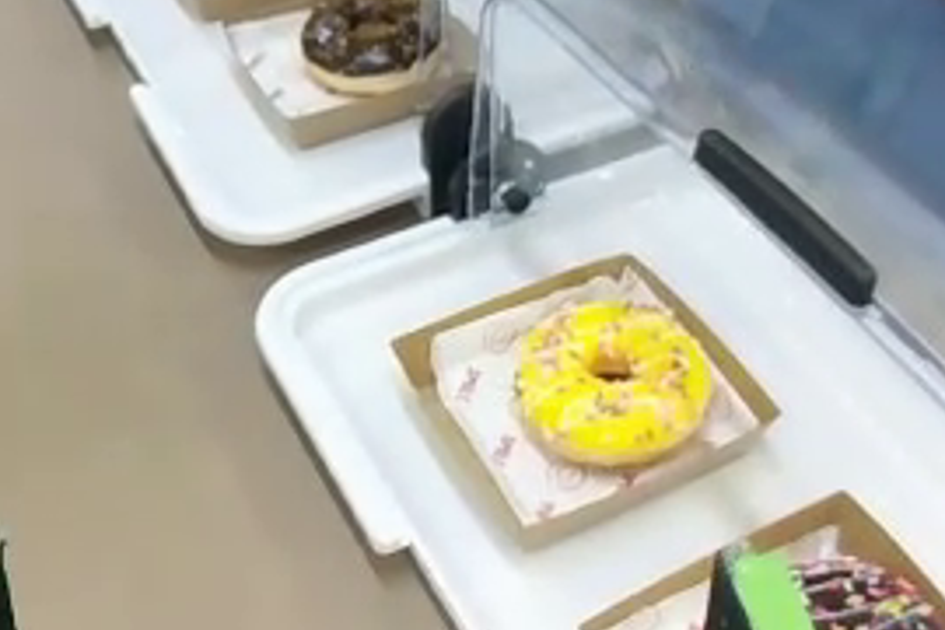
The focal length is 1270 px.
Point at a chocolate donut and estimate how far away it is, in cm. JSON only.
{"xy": [372, 36], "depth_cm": 82.7}
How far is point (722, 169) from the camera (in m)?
0.44
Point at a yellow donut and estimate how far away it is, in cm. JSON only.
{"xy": [614, 383], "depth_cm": 58.0}
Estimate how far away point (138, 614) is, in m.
0.55
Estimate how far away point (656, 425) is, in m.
0.56
